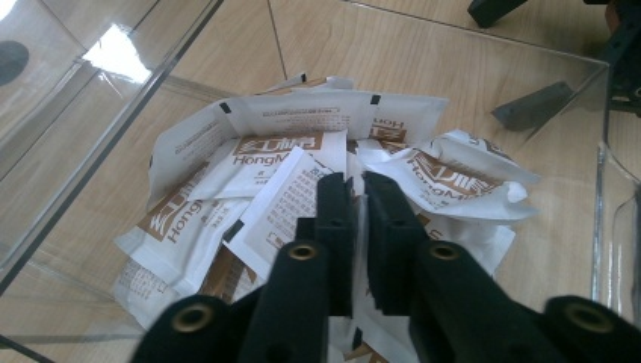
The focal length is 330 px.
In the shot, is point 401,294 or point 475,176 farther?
point 475,176

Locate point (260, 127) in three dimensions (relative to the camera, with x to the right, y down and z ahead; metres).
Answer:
(-0.029, -0.026, 0.160)

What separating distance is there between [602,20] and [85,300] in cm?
40.0

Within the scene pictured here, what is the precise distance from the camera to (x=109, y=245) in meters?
0.20

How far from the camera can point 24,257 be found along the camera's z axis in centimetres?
8.1

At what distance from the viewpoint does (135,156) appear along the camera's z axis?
222 millimetres

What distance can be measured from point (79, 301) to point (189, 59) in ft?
0.59

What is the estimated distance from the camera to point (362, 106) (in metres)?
0.15

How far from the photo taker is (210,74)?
0.812ft

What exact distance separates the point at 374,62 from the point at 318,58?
4.2 centimetres

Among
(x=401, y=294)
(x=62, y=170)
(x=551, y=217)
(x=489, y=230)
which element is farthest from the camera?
(x=62, y=170)

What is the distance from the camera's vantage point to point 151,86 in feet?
0.34

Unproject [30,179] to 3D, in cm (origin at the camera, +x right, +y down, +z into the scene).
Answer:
(-19.5, -0.2, 21.9)

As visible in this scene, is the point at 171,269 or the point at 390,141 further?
the point at 390,141

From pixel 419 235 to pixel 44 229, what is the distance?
94 millimetres

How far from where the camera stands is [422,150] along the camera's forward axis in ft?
0.47

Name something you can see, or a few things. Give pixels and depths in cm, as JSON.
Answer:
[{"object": "white printed packet", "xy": [283, 204], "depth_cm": 12.6}]

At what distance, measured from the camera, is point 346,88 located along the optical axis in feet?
0.49
